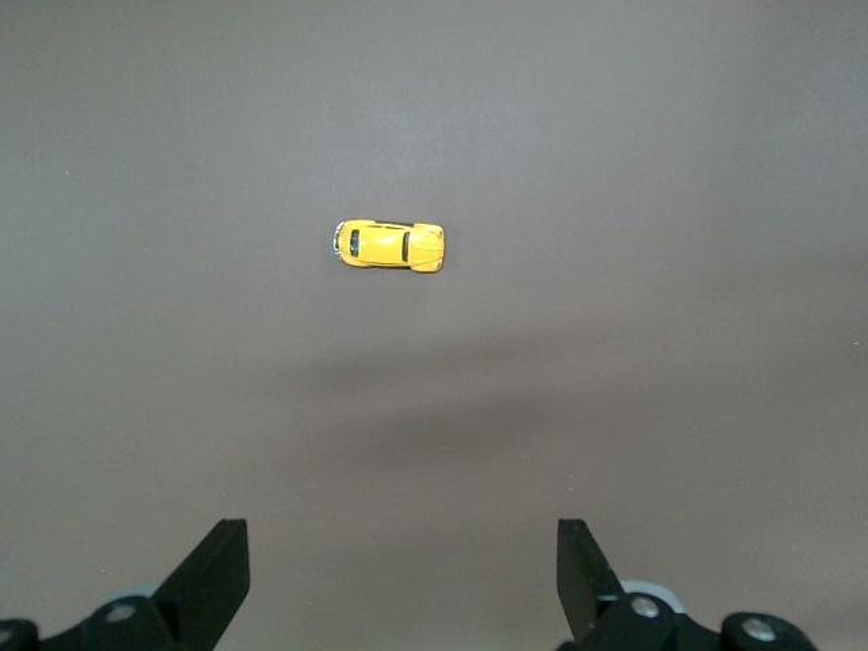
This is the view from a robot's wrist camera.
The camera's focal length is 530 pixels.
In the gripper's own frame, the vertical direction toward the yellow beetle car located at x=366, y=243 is up.
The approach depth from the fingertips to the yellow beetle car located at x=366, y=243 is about 0.352 meters.
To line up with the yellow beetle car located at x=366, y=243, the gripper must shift left.
